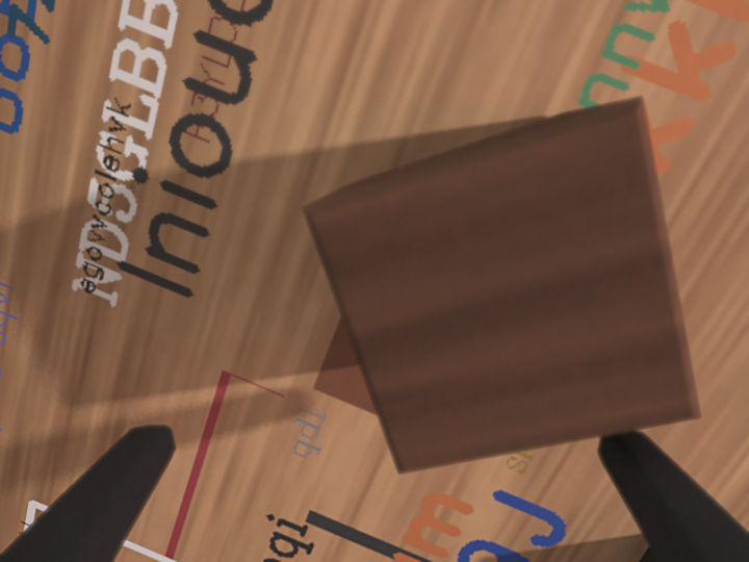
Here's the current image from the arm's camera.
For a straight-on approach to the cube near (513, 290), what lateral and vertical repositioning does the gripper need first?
17 mm right; 31 mm up

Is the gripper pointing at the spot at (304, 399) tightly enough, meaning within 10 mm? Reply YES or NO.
NO

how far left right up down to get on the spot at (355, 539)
8 mm left; 62 mm down

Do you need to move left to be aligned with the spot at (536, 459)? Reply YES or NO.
NO

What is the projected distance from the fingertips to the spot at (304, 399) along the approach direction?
38 mm

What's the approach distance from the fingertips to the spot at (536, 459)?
30 mm

